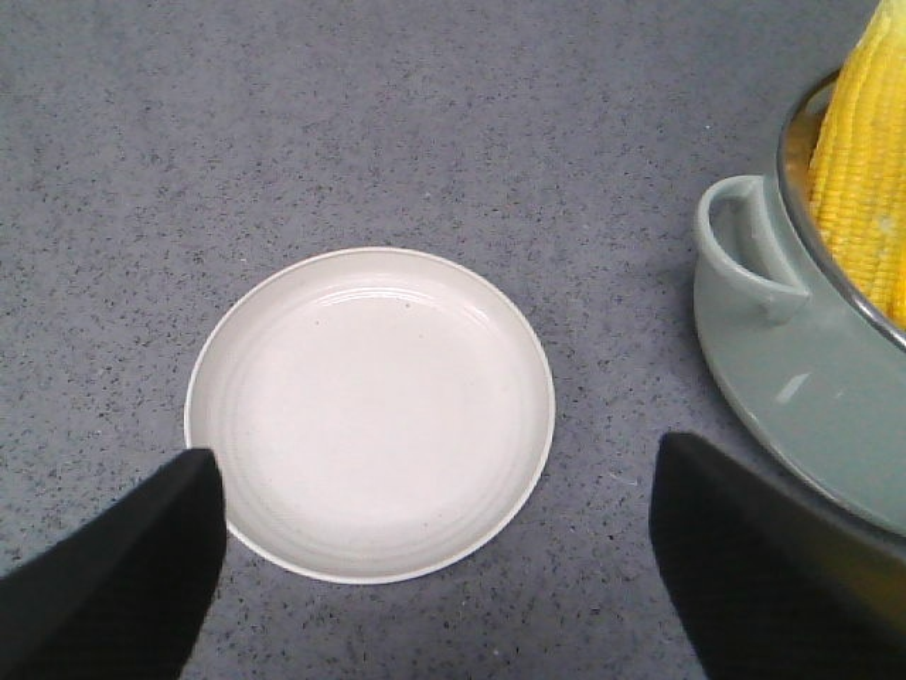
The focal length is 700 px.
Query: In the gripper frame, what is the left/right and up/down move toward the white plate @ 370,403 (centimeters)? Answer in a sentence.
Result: To center the white plate @ 370,403 on the tool axis, the gripper moves 3.1 centimeters to the left and 12.1 centimeters down.
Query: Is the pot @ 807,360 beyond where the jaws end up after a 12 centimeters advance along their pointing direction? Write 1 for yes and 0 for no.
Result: 1
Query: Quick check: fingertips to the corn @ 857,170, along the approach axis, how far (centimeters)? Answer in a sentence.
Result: To be level with the corn @ 857,170, the gripper must still advance 22.8 centimeters.
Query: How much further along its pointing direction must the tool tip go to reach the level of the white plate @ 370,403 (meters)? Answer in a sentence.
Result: In the pointing direction, the distance still to close between the jaws and the white plate @ 370,403 is 0.248 meters.
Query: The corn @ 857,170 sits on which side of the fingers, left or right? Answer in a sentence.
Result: To center on the corn @ 857,170, the arm must translate right.
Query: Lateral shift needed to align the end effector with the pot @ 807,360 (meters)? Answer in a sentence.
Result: The lateral move that lines the hand up with the pot @ 807,360 is 0.171 meters to the right.
